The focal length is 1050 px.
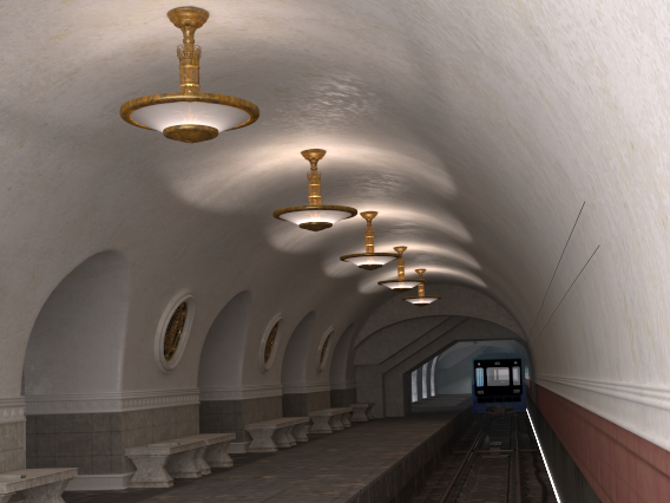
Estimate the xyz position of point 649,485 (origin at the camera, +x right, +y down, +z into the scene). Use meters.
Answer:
(1.51, 1.12, 4.93)

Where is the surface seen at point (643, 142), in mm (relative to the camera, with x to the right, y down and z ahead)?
(1049, -370, 3555)

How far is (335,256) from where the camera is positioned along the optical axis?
20.9 m

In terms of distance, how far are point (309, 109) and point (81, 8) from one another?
349cm

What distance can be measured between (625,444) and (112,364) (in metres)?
8.72

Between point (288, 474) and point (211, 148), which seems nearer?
point (211, 148)

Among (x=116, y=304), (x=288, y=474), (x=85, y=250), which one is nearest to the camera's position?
(x=85, y=250)

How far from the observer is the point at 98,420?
43.8 ft

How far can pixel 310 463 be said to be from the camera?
1612 cm

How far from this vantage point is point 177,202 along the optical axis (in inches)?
493

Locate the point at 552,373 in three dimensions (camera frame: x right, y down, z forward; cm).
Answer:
(345, 194, 1642)

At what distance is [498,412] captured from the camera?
41402 millimetres

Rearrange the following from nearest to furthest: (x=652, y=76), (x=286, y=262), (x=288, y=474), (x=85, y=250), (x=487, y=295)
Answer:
(x=652, y=76) < (x=85, y=250) < (x=288, y=474) < (x=286, y=262) < (x=487, y=295)

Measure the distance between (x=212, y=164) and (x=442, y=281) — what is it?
19.0m

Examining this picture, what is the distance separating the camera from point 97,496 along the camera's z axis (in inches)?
488

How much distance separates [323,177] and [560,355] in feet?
12.9

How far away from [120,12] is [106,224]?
4157mm

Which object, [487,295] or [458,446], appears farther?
[458,446]

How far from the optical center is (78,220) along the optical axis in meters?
10.8

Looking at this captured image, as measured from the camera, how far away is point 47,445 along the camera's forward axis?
44.0 ft

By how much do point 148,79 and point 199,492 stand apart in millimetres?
5462

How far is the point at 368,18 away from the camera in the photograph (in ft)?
23.0

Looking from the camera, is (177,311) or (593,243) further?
(177,311)
